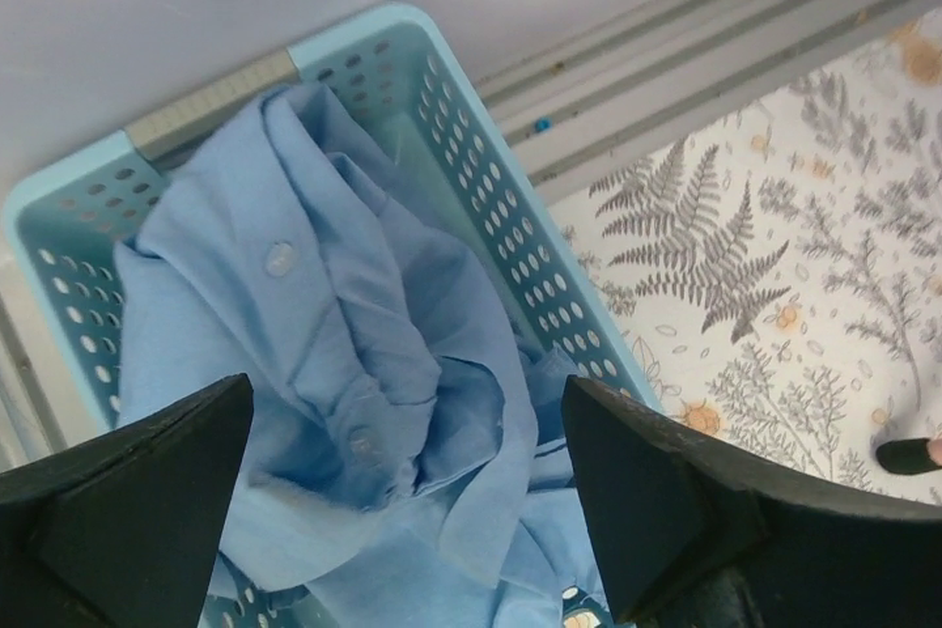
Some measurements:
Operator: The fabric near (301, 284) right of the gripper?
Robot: no
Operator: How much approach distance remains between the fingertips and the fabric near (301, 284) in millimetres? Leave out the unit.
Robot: 54
